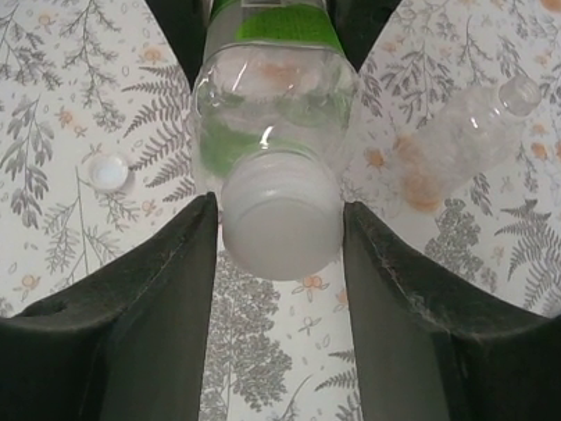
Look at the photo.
gap between jaw tips and the white cap at (x=281, y=199)?
A: 2.3 cm B: 5.0 cm C: 10.6 cm D: 1.1 cm
=> D
